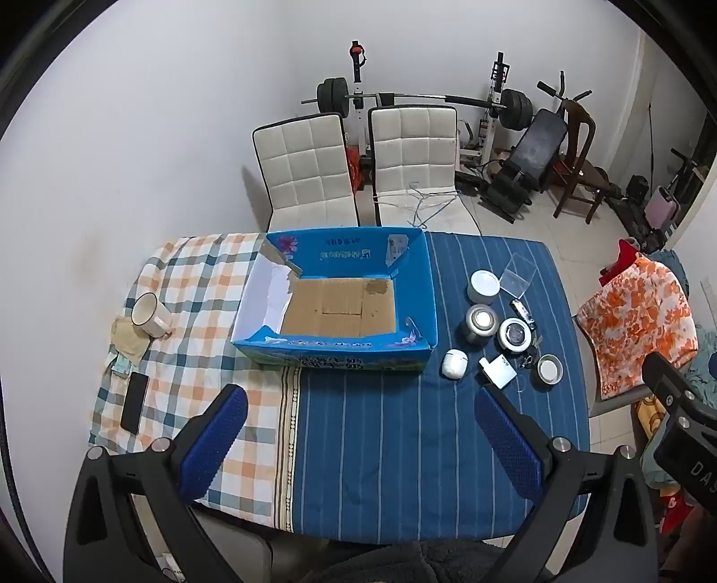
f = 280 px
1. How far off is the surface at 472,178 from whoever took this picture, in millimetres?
The surface at 472,178 sits about 1767 millimetres away.
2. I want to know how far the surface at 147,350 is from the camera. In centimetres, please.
It's roughly 55.8 centimetres from the lens.
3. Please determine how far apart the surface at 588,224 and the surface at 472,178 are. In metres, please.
Roughly 1.133 metres.
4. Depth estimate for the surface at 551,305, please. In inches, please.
I'd say 21.0 inches.
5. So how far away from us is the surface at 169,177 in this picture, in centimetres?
Roughly 70.0 centimetres from the viewpoint.
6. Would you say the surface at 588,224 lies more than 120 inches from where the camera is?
No.
